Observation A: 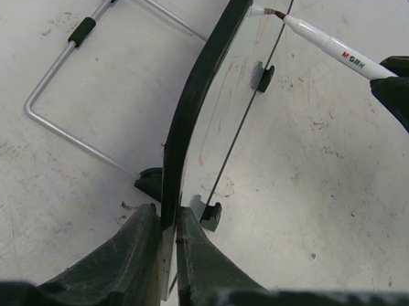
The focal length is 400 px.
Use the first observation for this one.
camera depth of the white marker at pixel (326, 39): 9.6 inches
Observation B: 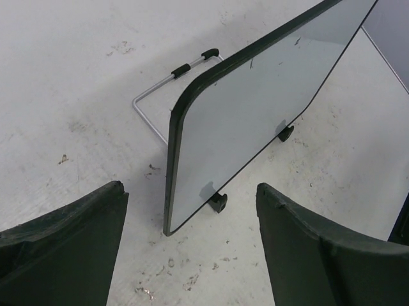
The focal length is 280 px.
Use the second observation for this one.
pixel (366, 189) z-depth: 19.1 inches
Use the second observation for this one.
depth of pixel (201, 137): 6.7 inches
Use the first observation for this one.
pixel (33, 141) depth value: 10.7 inches
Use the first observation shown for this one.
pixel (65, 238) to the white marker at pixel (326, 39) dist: 8.3 inches
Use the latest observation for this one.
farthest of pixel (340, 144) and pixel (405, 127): Pixel (405, 127)
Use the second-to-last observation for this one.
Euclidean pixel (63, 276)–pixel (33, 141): 8.5 inches
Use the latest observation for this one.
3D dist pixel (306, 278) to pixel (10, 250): 2.9 inches
